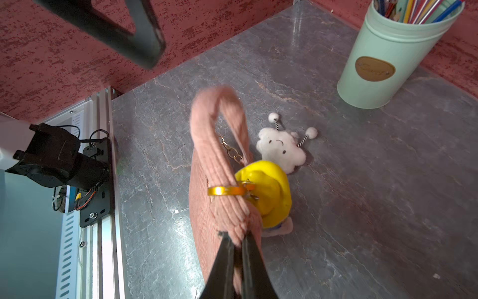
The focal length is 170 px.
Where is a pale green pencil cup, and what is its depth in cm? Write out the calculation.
Location: (392, 46)
Edge pixels: (365, 19), (418, 63)
Span in the image = √((418 − 365)² + (63 − 19)²) = 69 px
True span ≈ 10.7 cm
Depth = focal length × true span / span in the image = 170 × 10.7 / 69 = 26.4 cm
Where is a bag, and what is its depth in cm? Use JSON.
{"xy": [218, 214], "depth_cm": 8.9}
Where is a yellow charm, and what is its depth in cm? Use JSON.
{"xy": [271, 199], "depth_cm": 14.1}
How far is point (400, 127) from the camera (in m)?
0.316
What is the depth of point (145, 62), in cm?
8.5
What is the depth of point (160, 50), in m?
0.081
